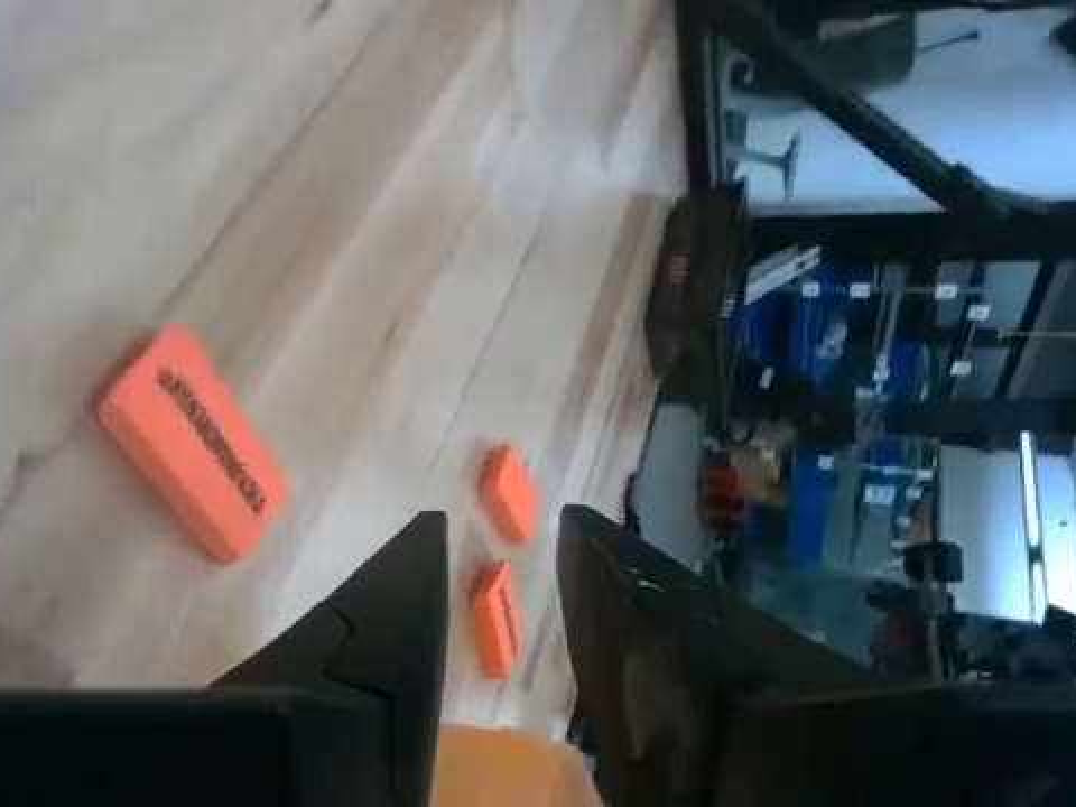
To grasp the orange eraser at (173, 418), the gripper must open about 2.3 cm.
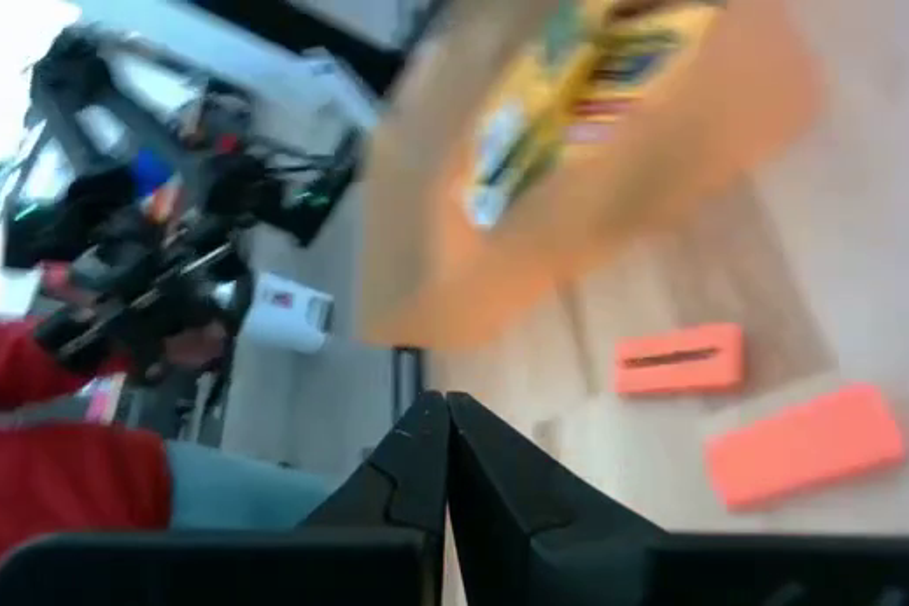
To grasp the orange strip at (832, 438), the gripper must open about 2.3 cm.
